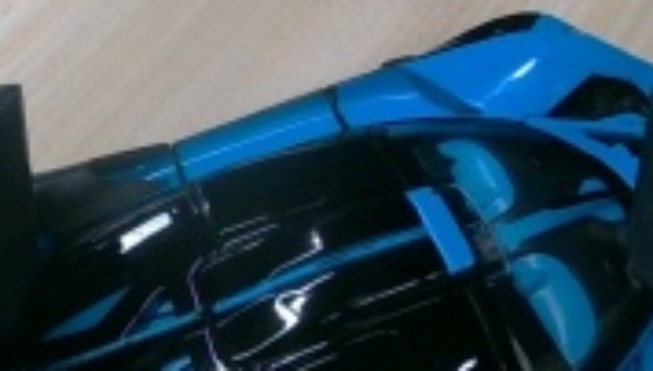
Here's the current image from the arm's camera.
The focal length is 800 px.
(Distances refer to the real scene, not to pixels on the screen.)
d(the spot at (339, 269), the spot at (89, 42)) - 83 mm
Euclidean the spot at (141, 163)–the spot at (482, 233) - 43 mm
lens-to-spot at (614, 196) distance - 104 mm
